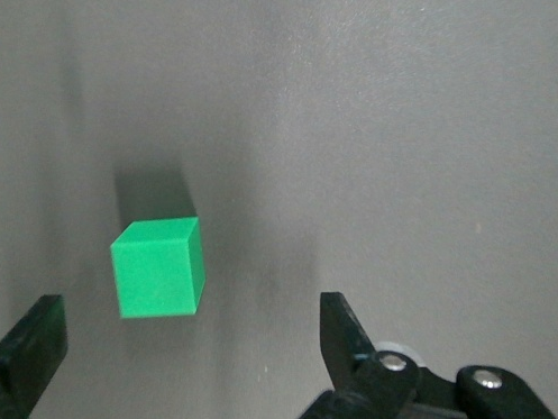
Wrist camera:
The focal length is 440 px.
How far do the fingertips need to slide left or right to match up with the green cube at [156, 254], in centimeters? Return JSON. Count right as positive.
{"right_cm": -1.8}
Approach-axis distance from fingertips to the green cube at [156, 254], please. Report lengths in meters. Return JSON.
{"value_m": 0.027}
